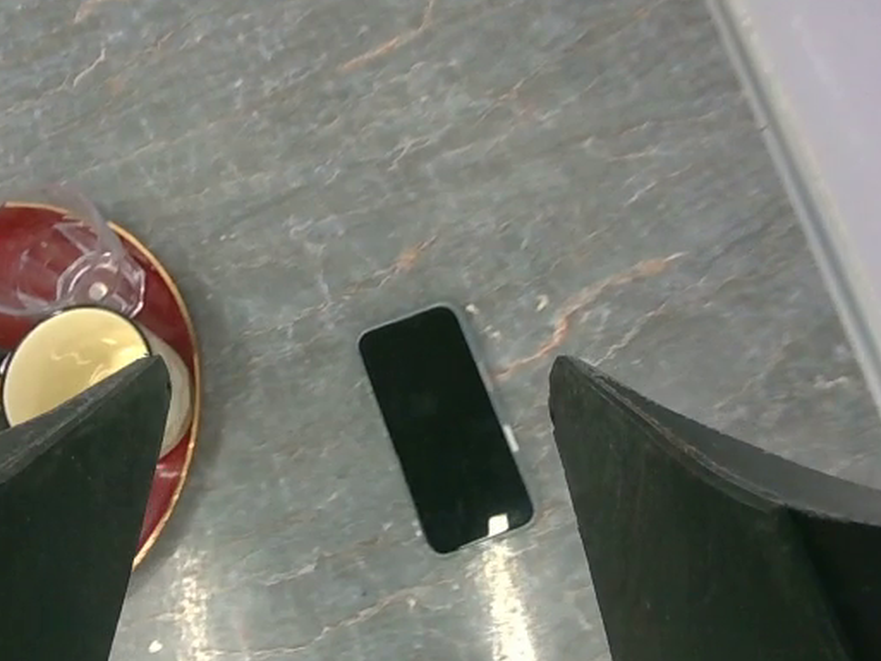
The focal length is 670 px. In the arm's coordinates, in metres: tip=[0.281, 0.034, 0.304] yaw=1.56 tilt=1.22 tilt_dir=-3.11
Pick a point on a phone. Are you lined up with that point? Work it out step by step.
Phone: pixel (459, 466)
Where the gripper would land, going straight down: (413, 472)
Error right in the image ≈ 0.029 m
Error up in the image ≈ 0.003 m
Image right, in the arm's axes = (cos(yaw), sin(yaw)) = (cos(1.56), sin(1.56)) = (0.011, 1.000)
Image up, in the arm's axes = (-sin(yaw), cos(yaw)) = (-1.000, 0.011)
Move = error right × image right + error up × image up = 0.029 × (0.011, 1.000) + 0.003 × (-1.000, 0.011) = (-0.003, 0.029) m
Target = tip + move = (0.281, 0.034) + (-0.003, 0.029) = (0.278, 0.063) m
Length of the move = √((-0.003)² + 0.029²) = 0.029 m
Lined up (within 0.02 m)? 0.029 ≥ 0.02, so no
